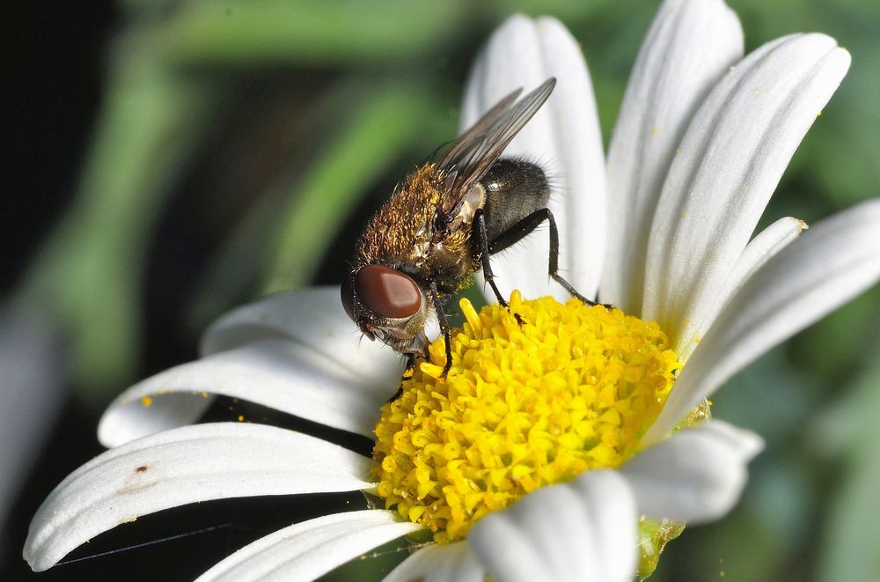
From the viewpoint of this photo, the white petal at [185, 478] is 4.3 cm away.
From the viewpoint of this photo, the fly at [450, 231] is 4.5 cm away.
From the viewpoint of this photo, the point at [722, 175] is 4.4 cm away.
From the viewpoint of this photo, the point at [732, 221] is 4.3 cm away.
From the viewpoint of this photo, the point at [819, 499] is 5.3 cm away.
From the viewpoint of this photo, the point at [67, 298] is 5.9 cm away.
